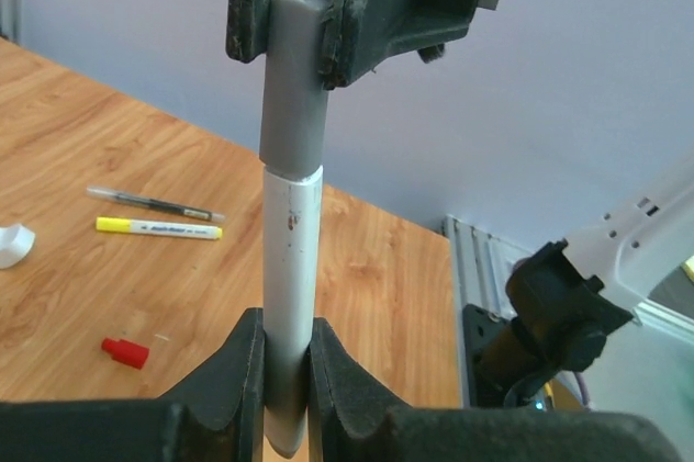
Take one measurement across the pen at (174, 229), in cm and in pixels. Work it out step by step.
Actual size ≈ 12.1 cm
Opposite edges: (95, 223), (221, 233)
Apparent size = √((221 - 95)² + (233 - 223)²) = 126 px
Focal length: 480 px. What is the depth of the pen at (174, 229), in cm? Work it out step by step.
Distance = focal length · actual size / apparent size = 480 · 12.1 / 126 = 46.1 cm
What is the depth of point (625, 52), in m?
0.557
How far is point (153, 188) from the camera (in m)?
0.521
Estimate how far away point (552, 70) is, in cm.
58.7
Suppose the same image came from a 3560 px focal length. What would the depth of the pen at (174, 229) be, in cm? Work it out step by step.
Distance = focal length · actual size / apparent size = 3560 · 12.1 / 126 = 341.9 cm
